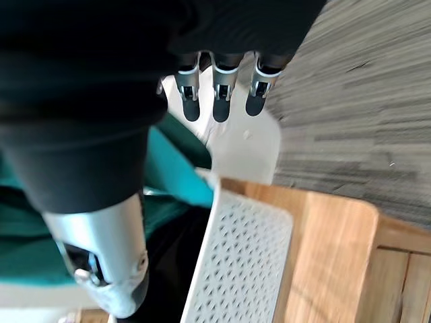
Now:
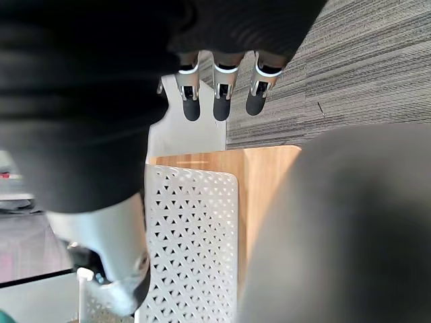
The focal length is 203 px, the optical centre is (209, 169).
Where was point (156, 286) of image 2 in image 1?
[200, 308]
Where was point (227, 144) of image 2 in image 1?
[276, 173]
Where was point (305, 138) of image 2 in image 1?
[366, 187]
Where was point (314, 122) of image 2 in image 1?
[379, 172]
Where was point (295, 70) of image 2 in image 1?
[367, 115]
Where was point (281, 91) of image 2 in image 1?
[347, 133]
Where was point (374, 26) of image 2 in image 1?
out of view
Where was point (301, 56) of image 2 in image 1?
[376, 101]
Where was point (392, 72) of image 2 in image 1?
out of view
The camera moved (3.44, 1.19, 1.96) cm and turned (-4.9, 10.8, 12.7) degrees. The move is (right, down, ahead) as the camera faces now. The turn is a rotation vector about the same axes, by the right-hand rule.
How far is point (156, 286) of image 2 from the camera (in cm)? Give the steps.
Same point in image 1: (200, 308)
Lens distortion: small
Corrected for the turn = (200, 308) rotated by (4.9, -10.8, -12.7) degrees = (191, 288)
Disparity in x = 191 - 156 = 35 px
Pixels from centre = 191 - 209 = -18 px
Depth = (focal length · move right - pixels from centre · move ahead) / disparity = (203 · 3.44 - (-18) · 1.96) / 35 = (698.32 - (-35.28)) / 35 = 733.6 / 35 = 21.0 cm
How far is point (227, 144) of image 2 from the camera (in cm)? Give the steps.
Same point in image 1: (276, 173)
Lens distortion: small
Corrected for the turn = (276, 173) rotated by (4.9, -10.8, -12.7) degrees = (233, 146)
Disparity in x = 233 - 227 = 6 px, too small to triangulate
Depth ≈ 109.6 cm
